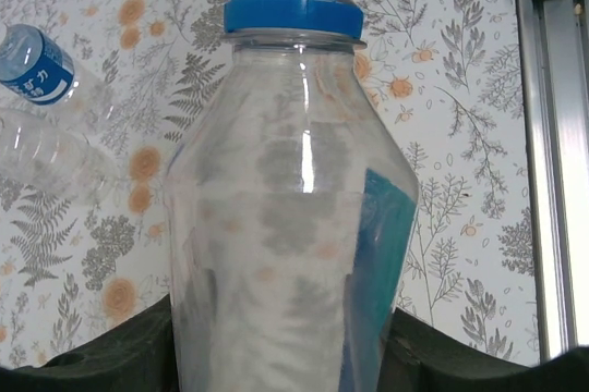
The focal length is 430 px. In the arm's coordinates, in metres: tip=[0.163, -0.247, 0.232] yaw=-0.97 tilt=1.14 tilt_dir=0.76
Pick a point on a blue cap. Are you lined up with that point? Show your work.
Blue cap: at (254, 11)
Where the gripper would land if lowered vertically: (279, 281)
Offset right in the picture ≈ 0.023 m, ignoring height (the point only appears left of the landing spot because of the viewpoint)
Offset up in the picture ≈ 0.041 m
Picture right, in the arm's axes = (cos(yaw), sin(yaw)) = (cos(-0.97), sin(-0.97)) = (0.565, -0.825)
Picture up, in the arm's axes = (-sin(yaw), cos(yaw)) = (0.825, 0.565)
Move = offset right × picture right + offset up × picture up = 0.023 × (0.565, -0.825) + 0.041 × (0.825, 0.565) = (0.047, 0.004) m
Target = tip + move = (0.163, -0.247) + (0.047, 0.004) = (0.210, -0.243) m
Distance to move = √(0.047² + 0.004²) = 0.047 m
Lined up (within 0.02 m)? 0.047 ≥ 0.02, so no
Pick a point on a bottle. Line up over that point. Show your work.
Bottle: at (36, 155)
Where the gripper would land if lowered vertically: (279, 281)
Offset right in the picture ≈ -0.281 m
Offset up in the picture ≈ 0.139 m
Picture right, in the arm's axes = (cos(yaw), sin(yaw)) = (cos(-0.97), sin(-0.97)) = (0.565, -0.825)
Picture up, in the arm's axes = (-sin(yaw), cos(yaw)) = (0.825, 0.565)
Move = offset right × picture right + offset up × picture up = -0.281 × (0.565, -0.825) + 0.139 × (0.825, 0.565) = (-0.044, 0.310) m
Target = tip + move = (0.163, -0.247) + (-0.044, 0.310) = (0.119, 0.063) m
Distance to move = √((-0.044)² + 0.310²) = 0.313 m
Lined up already (within 0.02 m)? 0.313 ≥ 0.02, so no
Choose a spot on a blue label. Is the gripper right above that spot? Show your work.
Blue label: at (48, 78)
Where the gripper would land if lowered vertically: (279, 281)
Offset right in the picture ≈ -0.287 m
Offset up in the picture ≈ 0.223 m
Picture right, in the arm's axes = (cos(yaw), sin(yaw)) = (cos(-0.97), sin(-0.97)) = (0.565, -0.825)
Picture up, in the arm's axes = (-sin(yaw), cos(yaw)) = (0.825, 0.565)
Move = offset right × picture right + offset up × picture up = -0.287 × (0.565, -0.825) + 0.223 × (0.825, 0.565) = (0.022, 0.363) m
Target = tip + move = (0.163, -0.247) + (0.022, 0.363) = (0.185, 0.116) m
Distance to move = √(0.022² + 0.363²) = 0.364 m
Lined up (within 0.02 m)? 0.364 ≥ 0.02, so no
